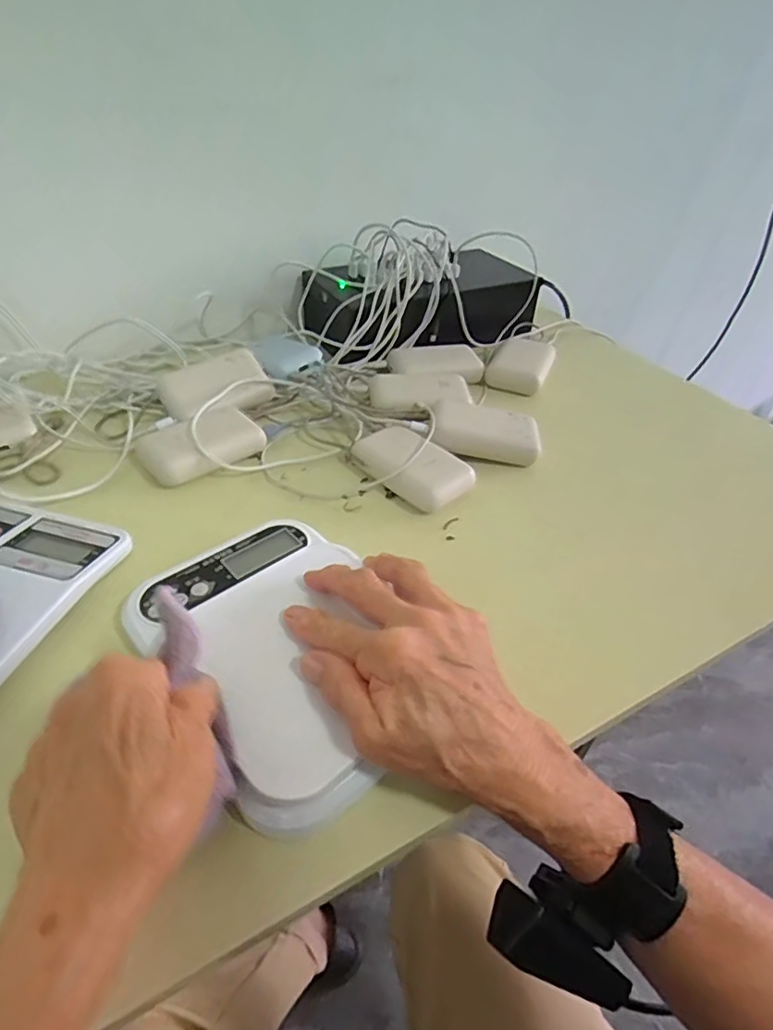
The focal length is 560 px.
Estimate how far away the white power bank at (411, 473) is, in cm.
49.0
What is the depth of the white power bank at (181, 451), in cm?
50.6
